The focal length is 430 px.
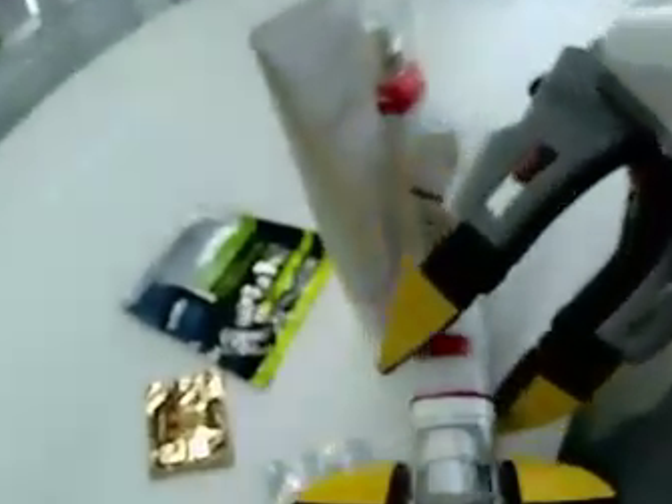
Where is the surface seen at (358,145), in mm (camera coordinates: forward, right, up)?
(164, 8, 42)

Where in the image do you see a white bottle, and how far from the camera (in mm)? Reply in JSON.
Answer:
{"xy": [446, 372], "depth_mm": 137}

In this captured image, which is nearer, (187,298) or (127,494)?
(127,494)

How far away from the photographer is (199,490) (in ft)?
0.697

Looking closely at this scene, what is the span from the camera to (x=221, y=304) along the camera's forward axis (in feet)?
0.947

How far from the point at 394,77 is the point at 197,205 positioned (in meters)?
0.242

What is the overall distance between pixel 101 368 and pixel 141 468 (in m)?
0.090

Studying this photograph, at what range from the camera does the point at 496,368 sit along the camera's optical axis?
0.717 ft

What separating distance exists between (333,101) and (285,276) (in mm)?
165

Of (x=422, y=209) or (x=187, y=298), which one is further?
(x=187, y=298)

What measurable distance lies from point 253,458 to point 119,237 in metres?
0.254

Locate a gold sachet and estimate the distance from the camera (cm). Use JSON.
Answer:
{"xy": [187, 424], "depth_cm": 24.0}

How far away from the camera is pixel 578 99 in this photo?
0.321 ft

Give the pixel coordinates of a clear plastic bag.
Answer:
(338,127)

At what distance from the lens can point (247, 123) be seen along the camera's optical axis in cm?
43.8

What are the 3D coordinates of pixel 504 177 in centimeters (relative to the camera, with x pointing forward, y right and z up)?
(11.5, 4.8, 2.2)

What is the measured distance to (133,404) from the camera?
25.7cm

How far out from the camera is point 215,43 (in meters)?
0.650

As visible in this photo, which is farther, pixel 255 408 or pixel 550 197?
pixel 255 408

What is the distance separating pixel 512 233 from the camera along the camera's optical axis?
0.387 ft
